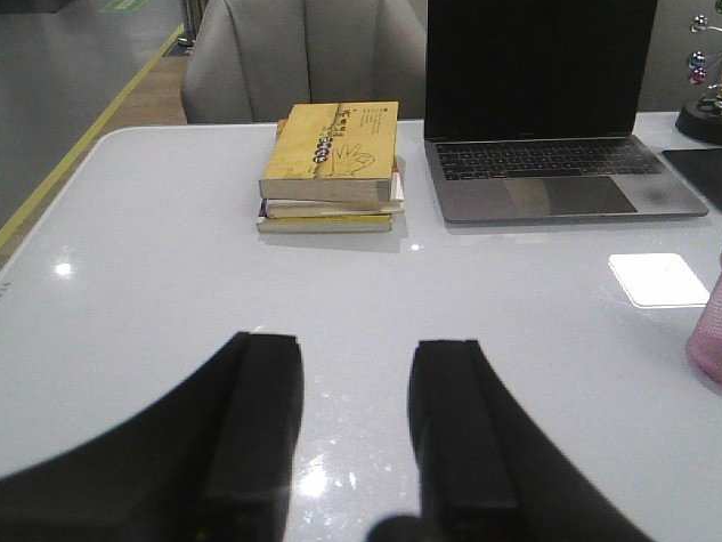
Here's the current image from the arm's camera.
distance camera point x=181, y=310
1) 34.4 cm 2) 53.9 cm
2) 53.9 cm
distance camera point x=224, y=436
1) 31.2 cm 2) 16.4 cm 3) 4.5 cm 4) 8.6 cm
4) 8.6 cm
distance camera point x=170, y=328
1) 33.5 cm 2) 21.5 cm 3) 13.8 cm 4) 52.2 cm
4) 52.2 cm
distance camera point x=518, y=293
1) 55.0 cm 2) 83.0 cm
1) 55.0 cm
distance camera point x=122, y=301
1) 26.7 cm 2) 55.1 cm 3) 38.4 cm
2) 55.1 cm
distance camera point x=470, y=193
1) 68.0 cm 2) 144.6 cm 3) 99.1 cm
1) 68.0 cm
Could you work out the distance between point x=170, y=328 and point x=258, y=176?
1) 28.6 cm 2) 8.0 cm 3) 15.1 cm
1) 28.6 cm
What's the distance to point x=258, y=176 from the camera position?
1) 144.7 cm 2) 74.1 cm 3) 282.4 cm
2) 74.1 cm
